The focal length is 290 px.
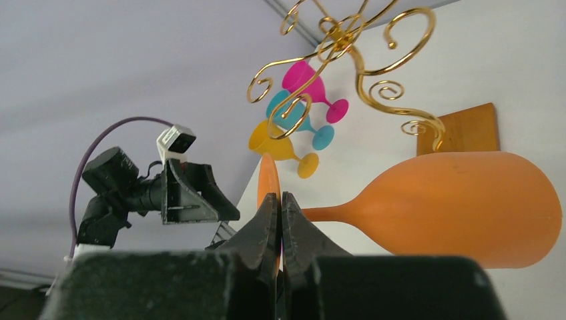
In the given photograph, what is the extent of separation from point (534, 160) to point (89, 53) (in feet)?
3.07

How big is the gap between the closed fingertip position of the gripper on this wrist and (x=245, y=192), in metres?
0.81

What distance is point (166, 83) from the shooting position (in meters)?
0.82

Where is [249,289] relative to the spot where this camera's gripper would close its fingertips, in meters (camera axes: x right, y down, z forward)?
(-0.004, 0.002, -0.104)

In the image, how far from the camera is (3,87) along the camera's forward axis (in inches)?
25.50

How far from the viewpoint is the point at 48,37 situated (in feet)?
2.21

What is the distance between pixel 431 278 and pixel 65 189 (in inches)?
35.88

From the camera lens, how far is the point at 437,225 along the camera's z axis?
0.425ft

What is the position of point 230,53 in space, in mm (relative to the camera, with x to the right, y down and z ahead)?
(-166, -342, 902)

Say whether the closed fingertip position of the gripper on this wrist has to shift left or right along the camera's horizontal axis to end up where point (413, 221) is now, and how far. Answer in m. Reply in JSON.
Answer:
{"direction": "right", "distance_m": 0.061}

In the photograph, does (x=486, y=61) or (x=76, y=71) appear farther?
(x=76, y=71)

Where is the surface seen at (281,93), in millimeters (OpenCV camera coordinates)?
(-4, -167, 691)

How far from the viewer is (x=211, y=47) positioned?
86.9 centimetres

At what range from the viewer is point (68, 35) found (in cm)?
69.3

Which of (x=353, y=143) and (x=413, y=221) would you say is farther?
(x=353, y=143)

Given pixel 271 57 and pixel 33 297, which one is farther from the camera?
pixel 271 57

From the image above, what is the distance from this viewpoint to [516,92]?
0.45 metres

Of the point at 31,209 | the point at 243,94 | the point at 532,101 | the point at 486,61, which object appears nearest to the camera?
the point at 532,101

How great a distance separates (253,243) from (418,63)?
672 mm

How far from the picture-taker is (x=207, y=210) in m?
0.42

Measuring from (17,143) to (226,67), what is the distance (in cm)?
56.5

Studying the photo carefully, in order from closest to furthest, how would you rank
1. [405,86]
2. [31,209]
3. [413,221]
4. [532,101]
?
1. [413,221]
2. [532,101]
3. [405,86]
4. [31,209]

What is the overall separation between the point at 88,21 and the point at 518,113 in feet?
3.05

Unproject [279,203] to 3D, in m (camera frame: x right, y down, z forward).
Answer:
(-0.002, 0.018, 0.125)

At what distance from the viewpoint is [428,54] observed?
2.031 ft

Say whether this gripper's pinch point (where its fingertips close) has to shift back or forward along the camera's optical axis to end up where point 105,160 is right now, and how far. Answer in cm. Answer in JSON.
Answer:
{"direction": "forward", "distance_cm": 29.5}

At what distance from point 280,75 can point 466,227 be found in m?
0.94
